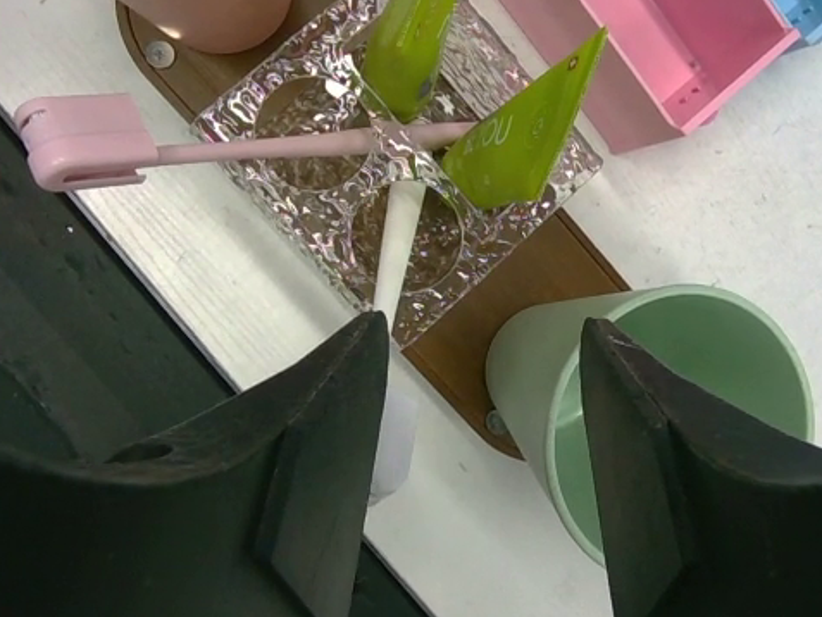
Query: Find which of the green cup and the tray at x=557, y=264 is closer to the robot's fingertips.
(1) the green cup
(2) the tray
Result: 1
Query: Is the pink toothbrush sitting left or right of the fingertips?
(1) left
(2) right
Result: 1
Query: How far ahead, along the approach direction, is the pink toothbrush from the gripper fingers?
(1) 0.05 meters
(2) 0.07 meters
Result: 1
